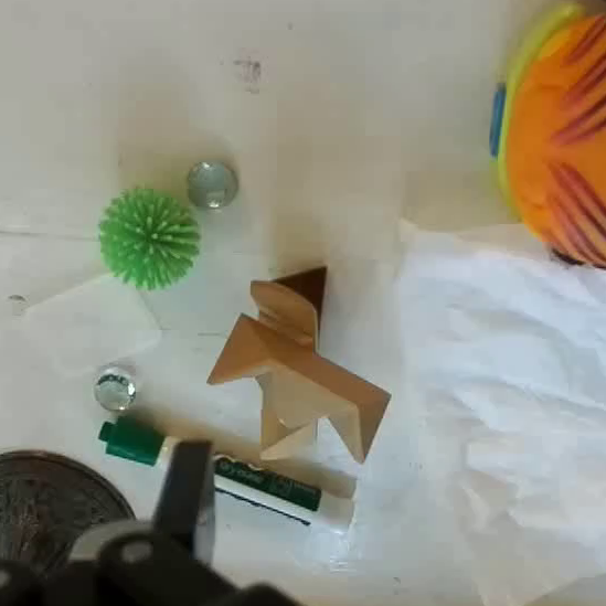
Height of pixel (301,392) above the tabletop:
6 centimetres
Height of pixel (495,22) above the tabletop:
0 centimetres
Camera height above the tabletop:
30 centimetres
